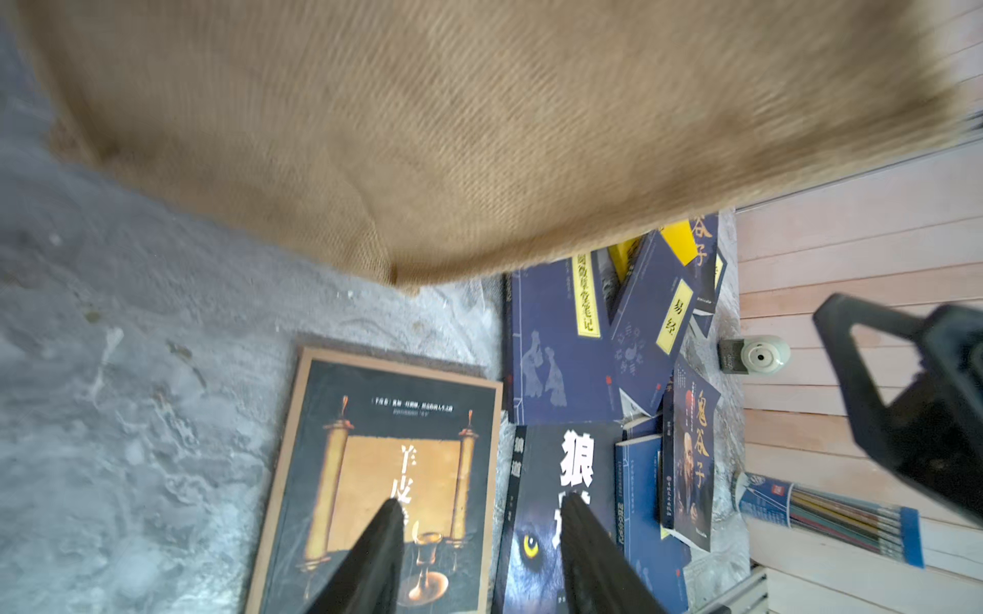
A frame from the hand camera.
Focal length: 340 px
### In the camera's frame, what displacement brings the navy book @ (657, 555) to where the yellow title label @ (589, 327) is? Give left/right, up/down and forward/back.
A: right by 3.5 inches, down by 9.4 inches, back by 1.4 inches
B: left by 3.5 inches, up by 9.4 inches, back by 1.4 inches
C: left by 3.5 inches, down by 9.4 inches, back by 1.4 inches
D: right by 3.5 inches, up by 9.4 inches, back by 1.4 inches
B

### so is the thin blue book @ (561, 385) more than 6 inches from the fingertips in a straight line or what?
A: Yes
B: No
A

